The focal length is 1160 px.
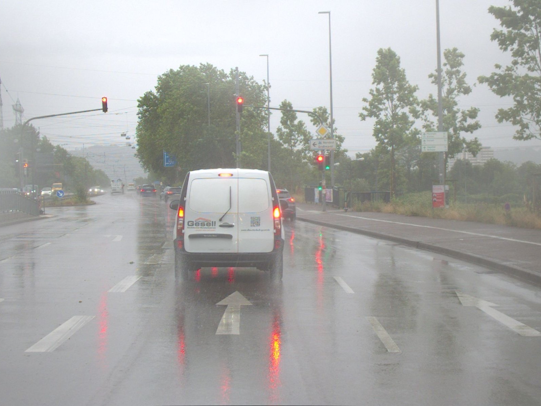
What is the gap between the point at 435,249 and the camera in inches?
1063

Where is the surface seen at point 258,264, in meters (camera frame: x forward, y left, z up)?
(17.90, 0.19, -0.95)

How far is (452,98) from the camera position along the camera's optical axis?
48.9 meters

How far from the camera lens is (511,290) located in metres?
16.6

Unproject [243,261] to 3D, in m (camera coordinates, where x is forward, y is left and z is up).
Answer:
(17.66, 0.41, -0.89)

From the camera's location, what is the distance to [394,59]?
60870 mm

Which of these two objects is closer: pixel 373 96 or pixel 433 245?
pixel 433 245

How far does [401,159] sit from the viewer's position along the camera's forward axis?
60.1 m

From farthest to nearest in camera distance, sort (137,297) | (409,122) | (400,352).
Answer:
(409,122), (137,297), (400,352)

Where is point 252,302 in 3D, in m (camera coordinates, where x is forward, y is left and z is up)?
(17.63, 0.28, -1.51)

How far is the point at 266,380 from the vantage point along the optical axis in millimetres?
17639

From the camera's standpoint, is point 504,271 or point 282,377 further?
point 504,271

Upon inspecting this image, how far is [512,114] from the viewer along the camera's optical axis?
118 ft

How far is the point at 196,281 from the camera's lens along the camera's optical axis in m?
17.8

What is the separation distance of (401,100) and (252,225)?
4359 cm

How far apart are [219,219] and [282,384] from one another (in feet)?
8.79

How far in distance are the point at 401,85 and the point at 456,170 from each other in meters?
12.0

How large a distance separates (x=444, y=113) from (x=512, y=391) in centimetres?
4175

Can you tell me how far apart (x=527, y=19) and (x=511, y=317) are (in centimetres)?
2403

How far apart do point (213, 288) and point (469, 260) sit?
743cm

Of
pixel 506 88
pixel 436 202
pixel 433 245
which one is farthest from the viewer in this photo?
pixel 436 202

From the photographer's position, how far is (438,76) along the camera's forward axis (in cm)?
4936

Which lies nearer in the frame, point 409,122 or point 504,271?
point 504,271
